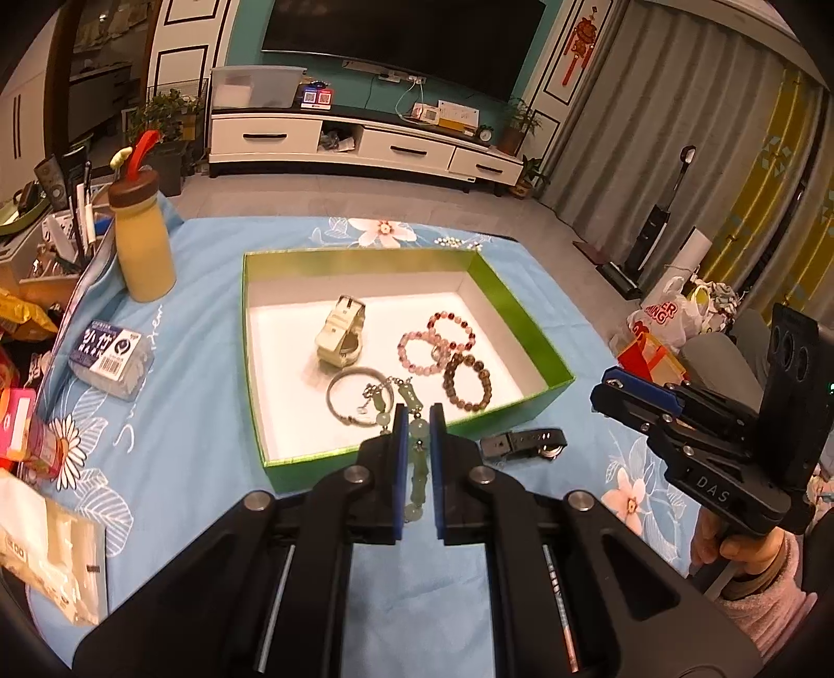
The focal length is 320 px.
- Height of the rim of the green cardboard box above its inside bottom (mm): 69
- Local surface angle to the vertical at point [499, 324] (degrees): 1
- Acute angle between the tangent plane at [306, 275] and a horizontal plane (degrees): 89
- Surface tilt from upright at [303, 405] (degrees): 89
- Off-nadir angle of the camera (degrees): 45
